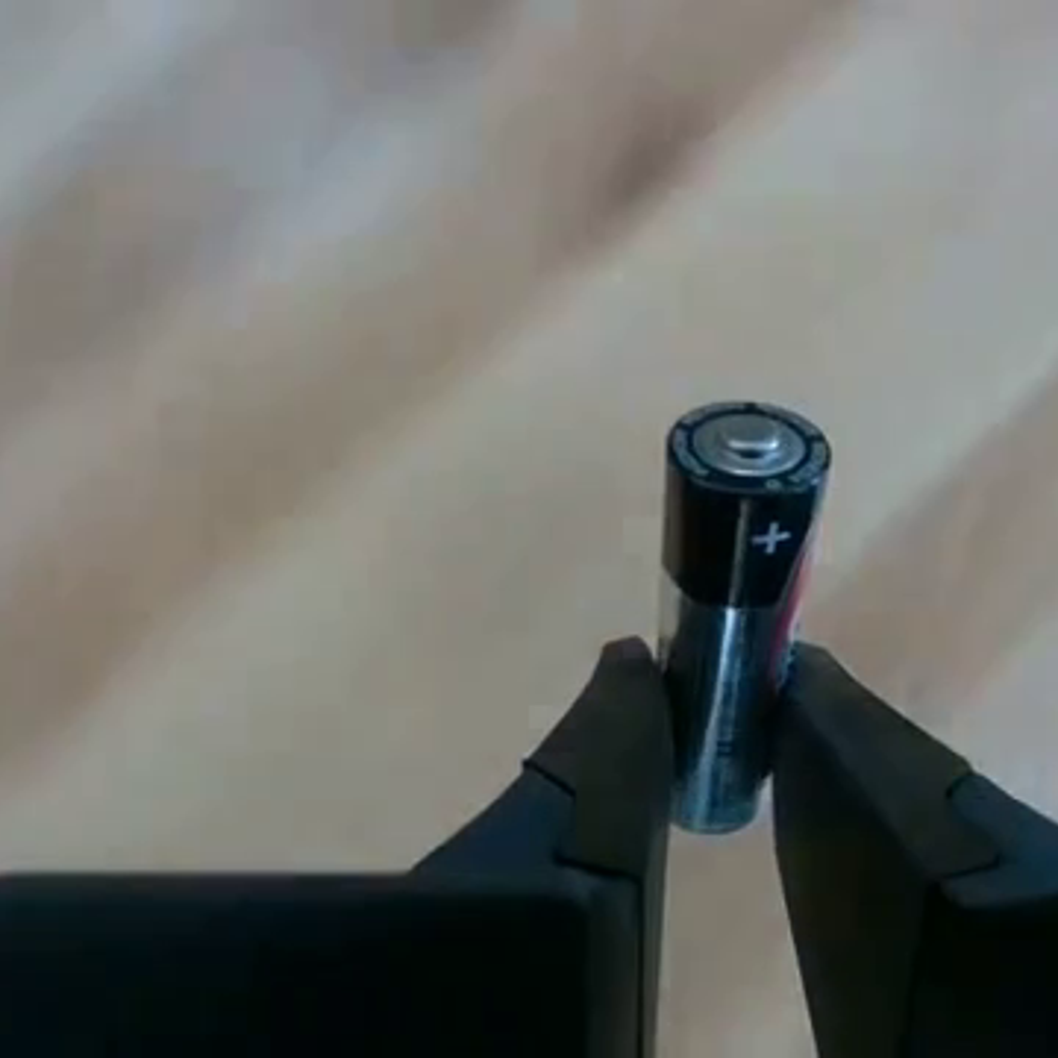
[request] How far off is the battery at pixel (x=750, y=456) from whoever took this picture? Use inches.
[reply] 3.1
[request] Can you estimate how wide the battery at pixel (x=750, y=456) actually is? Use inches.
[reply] 0.5
